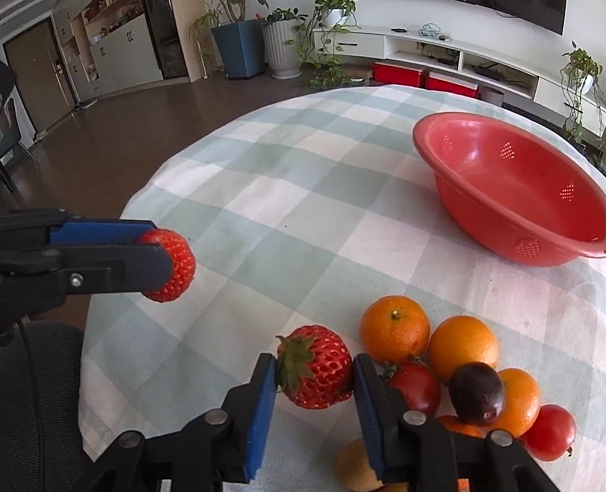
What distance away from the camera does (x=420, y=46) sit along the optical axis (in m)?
1.666

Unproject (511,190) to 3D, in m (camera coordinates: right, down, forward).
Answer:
(0.208, -0.064, 0.243)

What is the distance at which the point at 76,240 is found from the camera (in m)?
0.117

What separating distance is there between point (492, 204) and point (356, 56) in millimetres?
2298

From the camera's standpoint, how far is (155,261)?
0.341ft

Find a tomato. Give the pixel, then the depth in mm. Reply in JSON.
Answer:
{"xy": [416, 386], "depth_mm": 117}

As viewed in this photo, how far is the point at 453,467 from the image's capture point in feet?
0.160

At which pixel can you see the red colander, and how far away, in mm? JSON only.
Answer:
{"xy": [521, 194], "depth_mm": 239}

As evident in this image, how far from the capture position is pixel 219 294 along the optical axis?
0.192 m

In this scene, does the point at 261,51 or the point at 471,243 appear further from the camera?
the point at 261,51

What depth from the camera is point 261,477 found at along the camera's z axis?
0.365 ft

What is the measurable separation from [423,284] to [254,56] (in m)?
2.576

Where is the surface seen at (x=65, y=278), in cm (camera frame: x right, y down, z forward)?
(-8.1, 0.8, 7.7)

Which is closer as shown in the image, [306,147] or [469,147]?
[469,147]

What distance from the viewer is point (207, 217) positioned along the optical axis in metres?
0.248

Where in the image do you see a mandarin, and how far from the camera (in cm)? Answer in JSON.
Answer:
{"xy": [395, 328], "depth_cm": 13.6}

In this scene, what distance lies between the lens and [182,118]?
1.853 metres

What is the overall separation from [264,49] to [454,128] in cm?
249.6

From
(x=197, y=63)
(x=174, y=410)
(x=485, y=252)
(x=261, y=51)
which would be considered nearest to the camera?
(x=174, y=410)

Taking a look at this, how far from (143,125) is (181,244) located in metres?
2.397
